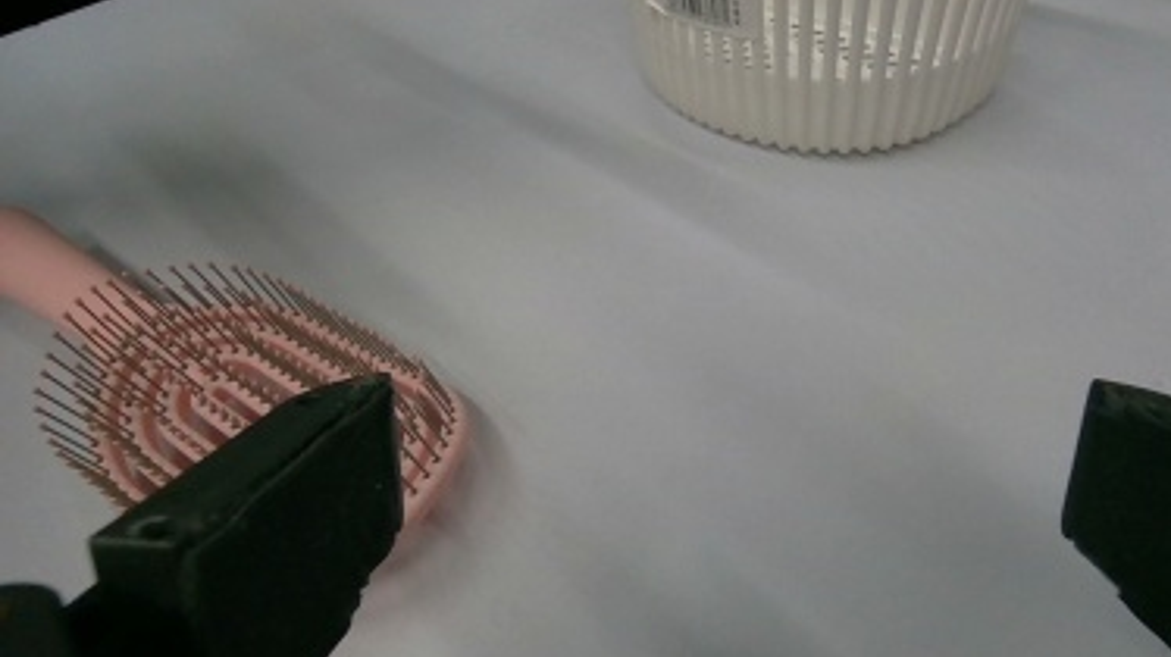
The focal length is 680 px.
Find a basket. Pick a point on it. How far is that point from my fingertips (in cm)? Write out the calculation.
Where the fingertips would meet: at (716, 396), depth ~ 11.2 cm
Basket: at (828, 61), depth ~ 21.2 cm
Forward = object depth - fingertip depth = 21.2 - 11.2 = 10.0 cm
Right of the fingertips ~ 4.3 cm
Down from the fingertips ~ -9.8 cm
Distance = sqrt(forward**2 + right**2 + down**2) = sqrt(10.0**2 + 4.3**2 + (-9.8)**2) = 14.6 cm
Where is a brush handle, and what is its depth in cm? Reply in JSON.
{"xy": [51, 273], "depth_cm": 21.3}
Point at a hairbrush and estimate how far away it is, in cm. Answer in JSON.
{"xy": [195, 342], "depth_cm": 20.0}
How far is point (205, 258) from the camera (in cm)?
25.6
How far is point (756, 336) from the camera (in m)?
0.20
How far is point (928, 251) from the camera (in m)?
0.21
